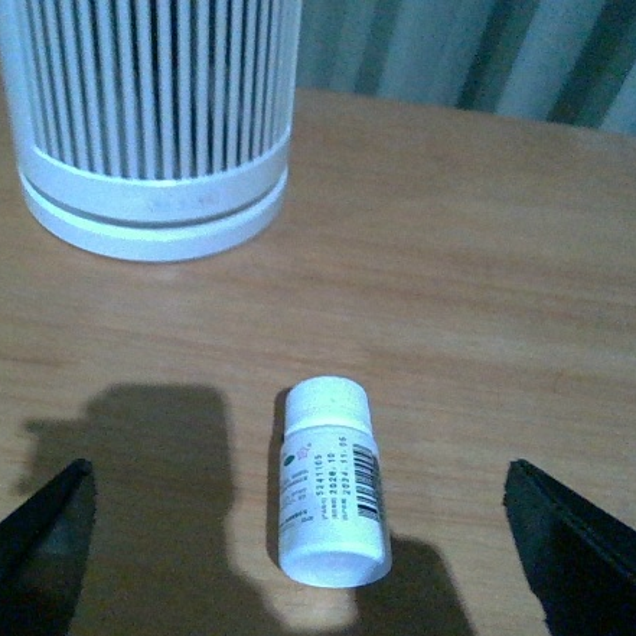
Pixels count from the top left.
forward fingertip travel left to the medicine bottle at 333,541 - 0.9 inches
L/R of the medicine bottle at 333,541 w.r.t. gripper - right
